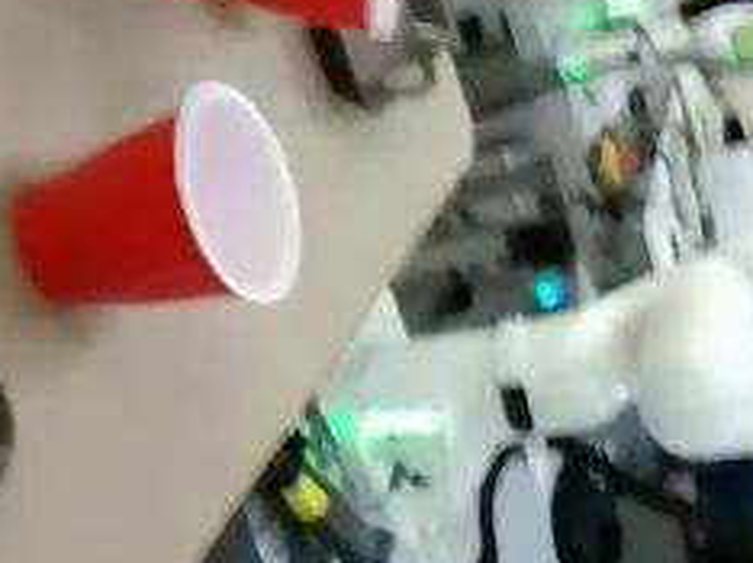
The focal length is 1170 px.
Along whichever side is longest, how long is the cup at pixel column 181, row 210? [inches]

My estimate is 5.3 inches.

How wide does the cup at pixel column 181, row 210 measure? [inches]

Close to 3.1 inches.

Find the depth of the cup at pixel column 181, row 210. [inches]

About 18.6 inches.

